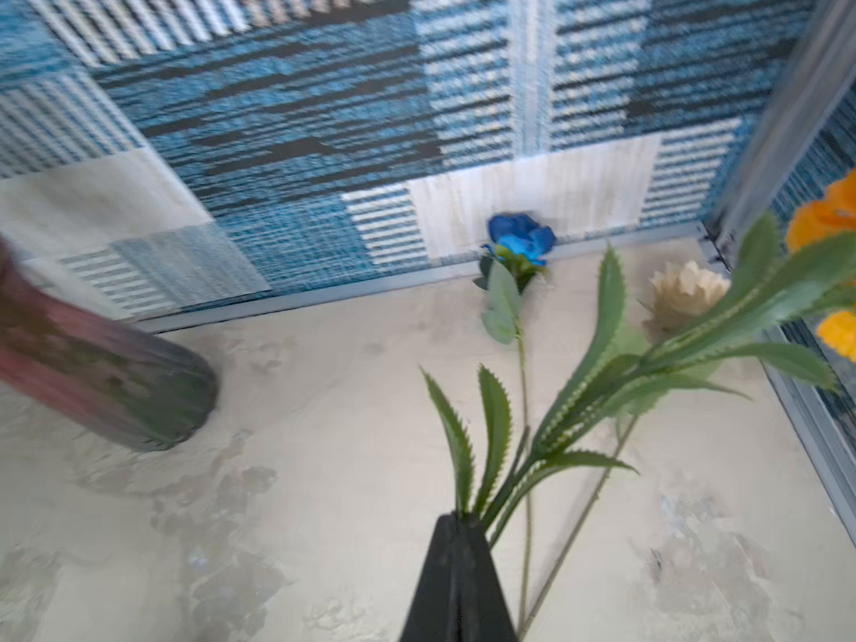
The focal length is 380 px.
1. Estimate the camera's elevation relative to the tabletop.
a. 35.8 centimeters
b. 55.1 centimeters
a. 35.8 centimeters
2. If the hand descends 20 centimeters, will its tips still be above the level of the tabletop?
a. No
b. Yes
b. Yes
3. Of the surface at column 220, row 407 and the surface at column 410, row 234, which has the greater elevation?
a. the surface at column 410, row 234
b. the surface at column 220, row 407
a. the surface at column 410, row 234
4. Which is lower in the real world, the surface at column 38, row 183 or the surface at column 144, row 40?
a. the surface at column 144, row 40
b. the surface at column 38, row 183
b. the surface at column 38, row 183
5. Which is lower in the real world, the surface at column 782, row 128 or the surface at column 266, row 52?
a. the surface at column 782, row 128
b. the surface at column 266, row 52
a. the surface at column 782, row 128
